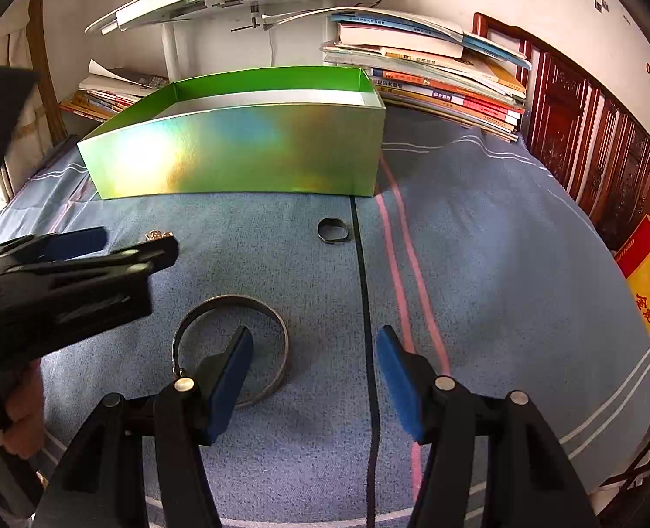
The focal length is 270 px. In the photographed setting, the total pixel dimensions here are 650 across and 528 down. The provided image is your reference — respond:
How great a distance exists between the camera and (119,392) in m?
0.10

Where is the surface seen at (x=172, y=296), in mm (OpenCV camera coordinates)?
(-88, 19, 137)

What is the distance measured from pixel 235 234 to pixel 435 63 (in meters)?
0.33

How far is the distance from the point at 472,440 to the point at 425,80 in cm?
39.1

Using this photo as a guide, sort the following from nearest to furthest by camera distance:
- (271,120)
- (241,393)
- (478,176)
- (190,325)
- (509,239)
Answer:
(241,393)
(190,325)
(271,120)
(509,239)
(478,176)

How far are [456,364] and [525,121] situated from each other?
28.84 inches

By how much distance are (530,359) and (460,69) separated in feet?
1.16

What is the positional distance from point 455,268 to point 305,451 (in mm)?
133

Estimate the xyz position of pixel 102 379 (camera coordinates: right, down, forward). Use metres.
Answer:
(-0.120, 0.063, 0.098)

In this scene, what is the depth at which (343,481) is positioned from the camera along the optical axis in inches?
3.22

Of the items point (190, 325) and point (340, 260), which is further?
point (340, 260)

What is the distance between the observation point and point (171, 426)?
0.05 m

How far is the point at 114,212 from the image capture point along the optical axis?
19.1 centimetres

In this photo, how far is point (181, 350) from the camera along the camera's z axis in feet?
0.38

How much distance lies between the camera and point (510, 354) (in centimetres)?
11.6

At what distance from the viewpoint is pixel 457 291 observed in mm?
144

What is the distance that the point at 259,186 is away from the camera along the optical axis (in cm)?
19.5

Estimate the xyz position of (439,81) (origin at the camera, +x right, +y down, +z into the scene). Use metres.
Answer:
(0.159, -0.248, 0.279)

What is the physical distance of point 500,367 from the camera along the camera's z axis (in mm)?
112

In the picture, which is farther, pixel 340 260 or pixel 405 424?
pixel 340 260

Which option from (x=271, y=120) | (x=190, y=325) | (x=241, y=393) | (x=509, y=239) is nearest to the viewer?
(x=241, y=393)

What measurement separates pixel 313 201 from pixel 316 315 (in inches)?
3.70

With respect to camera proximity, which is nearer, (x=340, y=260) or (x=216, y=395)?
(x=216, y=395)
